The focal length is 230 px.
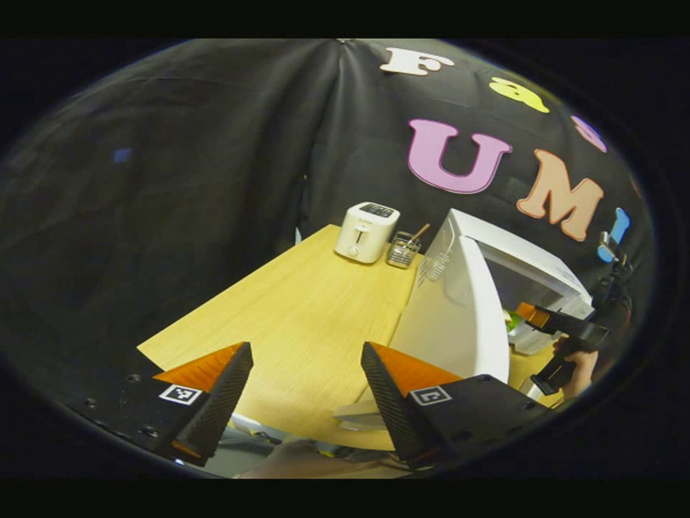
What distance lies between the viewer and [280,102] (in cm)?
48.9

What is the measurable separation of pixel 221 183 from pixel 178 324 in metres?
0.38

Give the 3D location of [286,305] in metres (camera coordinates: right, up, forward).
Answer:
(-0.109, -0.100, 0.415)

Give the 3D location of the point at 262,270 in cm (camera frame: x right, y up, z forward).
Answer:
(-18.3, -2.8, 48.6)

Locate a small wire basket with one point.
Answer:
(402, 250)

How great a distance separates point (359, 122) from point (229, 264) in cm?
66.7

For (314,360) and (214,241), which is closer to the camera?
(314,360)

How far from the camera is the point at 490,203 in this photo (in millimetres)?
605

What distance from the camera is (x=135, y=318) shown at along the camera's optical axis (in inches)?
14.26

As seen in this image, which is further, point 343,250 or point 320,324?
point 343,250

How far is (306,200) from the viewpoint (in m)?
0.81

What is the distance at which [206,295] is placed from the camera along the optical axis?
58.1 centimetres

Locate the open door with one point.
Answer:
(461, 324)

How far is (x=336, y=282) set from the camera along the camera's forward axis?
0.53 meters

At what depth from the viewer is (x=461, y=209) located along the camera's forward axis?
2.180ft

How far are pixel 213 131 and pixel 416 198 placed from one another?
0.63m

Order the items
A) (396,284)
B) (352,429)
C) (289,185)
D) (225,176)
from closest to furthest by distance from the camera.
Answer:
(352,429) < (225,176) < (396,284) < (289,185)

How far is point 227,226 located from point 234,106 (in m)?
0.36

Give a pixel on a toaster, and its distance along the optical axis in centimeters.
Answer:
[366, 229], 56.5 centimeters

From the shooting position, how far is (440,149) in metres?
0.60
